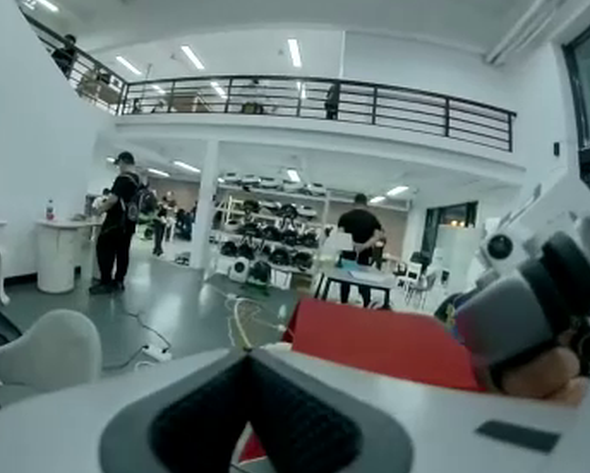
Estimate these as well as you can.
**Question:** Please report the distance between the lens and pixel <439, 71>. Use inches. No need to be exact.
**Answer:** approximately 158 in

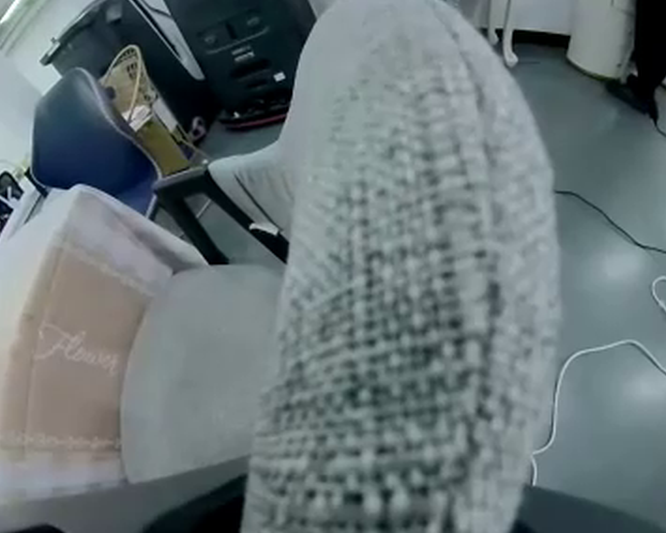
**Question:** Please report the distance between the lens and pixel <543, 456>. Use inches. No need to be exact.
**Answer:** approximately 20 in

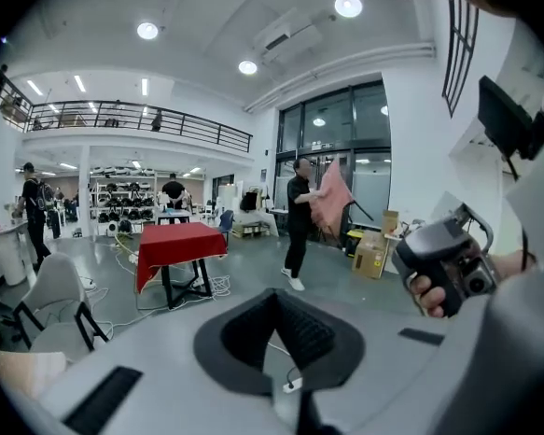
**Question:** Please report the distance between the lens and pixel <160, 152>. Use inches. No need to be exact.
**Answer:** approximately 131 in

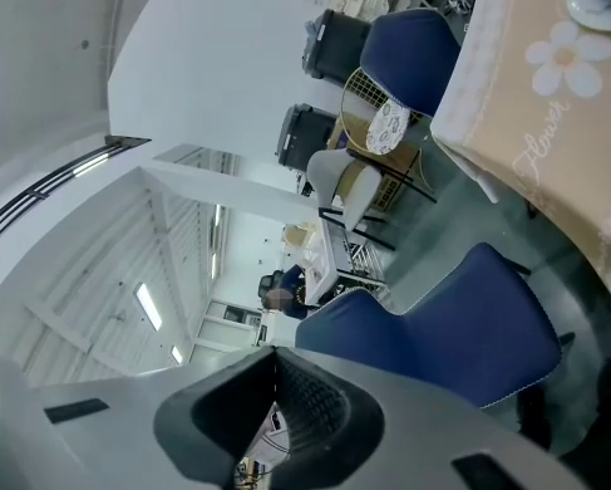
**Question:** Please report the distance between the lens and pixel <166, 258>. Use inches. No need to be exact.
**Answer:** approximately 103 in

